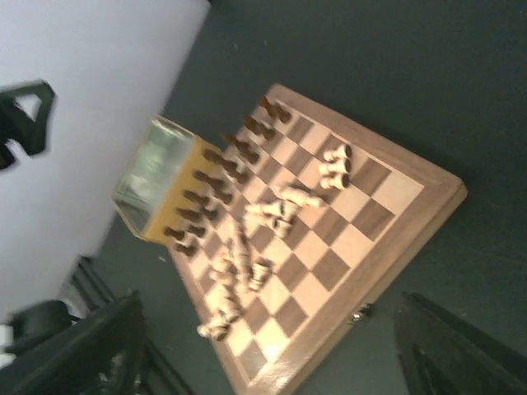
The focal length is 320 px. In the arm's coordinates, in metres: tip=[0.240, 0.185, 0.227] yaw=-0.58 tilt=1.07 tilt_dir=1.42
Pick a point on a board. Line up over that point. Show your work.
Board: pixel (347, 247)
Spot straight below the gripper: (441, 342)
Error right in the image ≈ -0.057 m
Error up in the image ≈ 0.082 m
Image right, in the arm's axes = (cos(yaw), sin(yaw)) = (cos(-0.58), sin(-0.58)) = (0.836, -0.548)
Image up, in the arm's axes = (-sin(yaw), cos(yaw)) = (0.548, 0.836)
Move = error right · image right + error up · image up = -0.057 · (0.836, -0.548) + 0.082 · (0.548, 0.836) = (-0.003, 0.100) m
Target = tip + move = (0.240, 0.185) + (-0.003, 0.100) = (0.237, 0.285) m
Length of the move = √((-0.003)² + 0.100²) = 0.100 m
Lined up before the move (within 0.02 m)? 0.100 ≥ 0.02, so no
